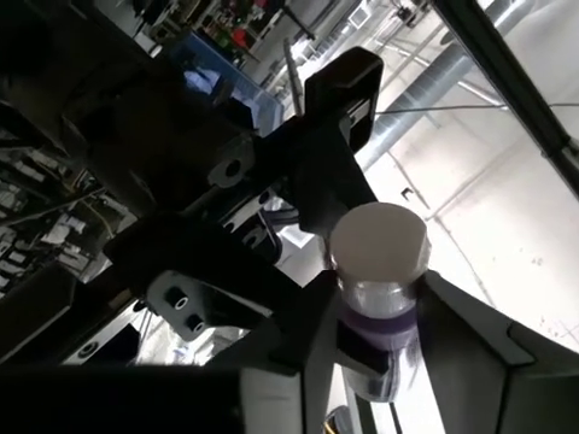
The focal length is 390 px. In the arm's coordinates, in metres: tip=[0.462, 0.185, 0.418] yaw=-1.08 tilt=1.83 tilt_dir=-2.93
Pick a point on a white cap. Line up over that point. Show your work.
White cap: at (379, 246)
Spot straight below the gripper: (378, 286)
Gap right in the image ≈ 0.009 m
Gap up in the image ≈ -0.002 m
Image right, in the arm's axes = (cos(yaw), sin(yaw)) = (cos(-1.08), sin(-1.08)) = (0.471, -0.882)
Image up, in the arm's axes = (-sin(yaw), cos(yaw)) = (0.882, 0.471)
Move = gap right × image right + gap up × image up = 0.009 × (0.471, -0.882) + (-0.002) × (0.882, 0.471) = (0.002, -0.009) m
Target = tip + move = (0.462, 0.185) + (0.002, -0.009) = (0.464, 0.176) m
Distance to move = √(0.002² + (-0.009)²) = 0.009 m
Lined up already (within 0.02 m)? 0.009 < 0.02, so yes
